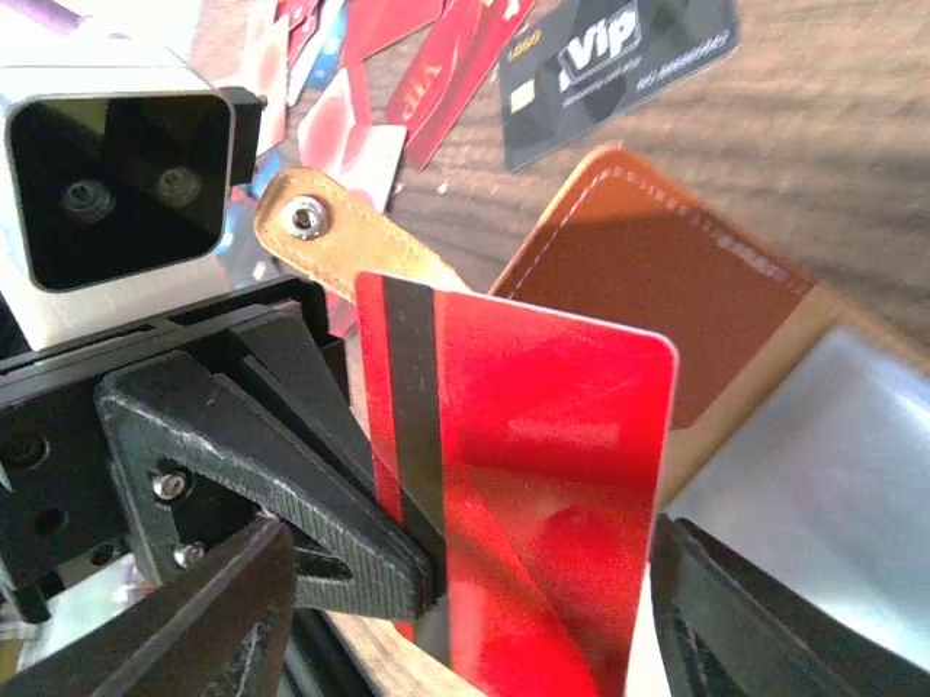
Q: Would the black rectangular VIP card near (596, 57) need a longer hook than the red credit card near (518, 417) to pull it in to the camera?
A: yes
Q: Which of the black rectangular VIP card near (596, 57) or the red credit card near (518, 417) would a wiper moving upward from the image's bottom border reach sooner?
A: the red credit card
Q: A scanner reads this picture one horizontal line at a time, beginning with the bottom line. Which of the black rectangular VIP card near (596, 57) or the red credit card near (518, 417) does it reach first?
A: the red credit card
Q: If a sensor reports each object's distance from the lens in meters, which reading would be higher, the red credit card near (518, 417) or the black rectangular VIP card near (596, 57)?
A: the black rectangular VIP card
